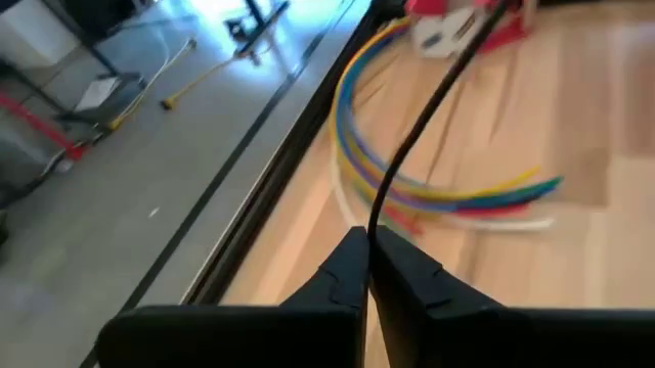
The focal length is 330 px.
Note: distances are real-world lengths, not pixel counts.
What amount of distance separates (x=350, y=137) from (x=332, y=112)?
53mm

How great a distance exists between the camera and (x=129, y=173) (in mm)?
2097

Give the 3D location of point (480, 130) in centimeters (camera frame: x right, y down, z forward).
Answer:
(14.3, -5.5, 31.5)

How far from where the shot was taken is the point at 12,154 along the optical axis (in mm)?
2815

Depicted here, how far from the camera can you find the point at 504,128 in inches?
12.10

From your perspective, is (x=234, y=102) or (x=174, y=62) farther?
(x=174, y=62)

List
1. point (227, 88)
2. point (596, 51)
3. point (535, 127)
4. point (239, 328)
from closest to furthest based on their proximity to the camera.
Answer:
point (239, 328), point (535, 127), point (596, 51), point (227, 88)

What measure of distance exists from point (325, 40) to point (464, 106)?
221.2 cm

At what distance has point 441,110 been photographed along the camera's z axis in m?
0.347

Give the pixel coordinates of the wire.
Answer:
(373,221)

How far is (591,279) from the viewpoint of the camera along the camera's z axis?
0.213 metres

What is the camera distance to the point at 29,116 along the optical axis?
7.720 feet

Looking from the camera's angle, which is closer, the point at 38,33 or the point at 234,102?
the point at 234,102

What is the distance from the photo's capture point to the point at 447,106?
348 millimetres

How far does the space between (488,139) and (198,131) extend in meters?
2.110

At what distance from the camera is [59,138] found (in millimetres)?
2496

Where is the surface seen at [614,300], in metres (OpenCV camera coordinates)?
(0.175, 0.070, 0.202)

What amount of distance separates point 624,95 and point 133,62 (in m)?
3.903
